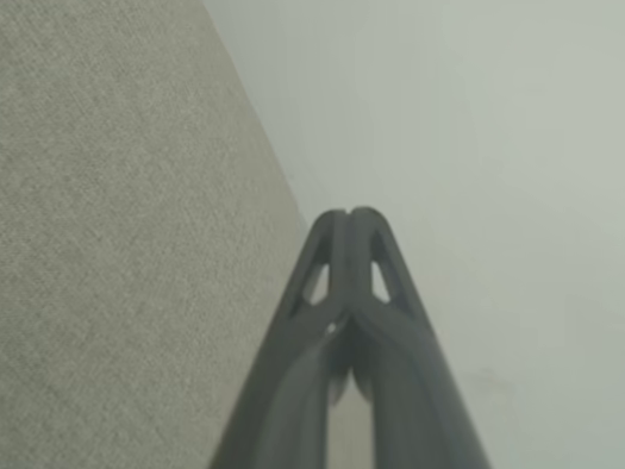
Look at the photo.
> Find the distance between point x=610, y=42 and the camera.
54.9 cm
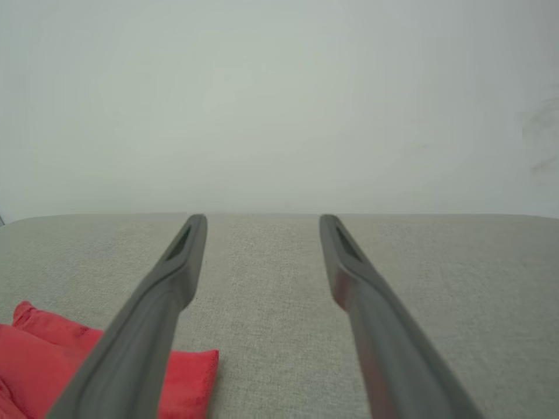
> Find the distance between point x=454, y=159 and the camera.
56.1 cm
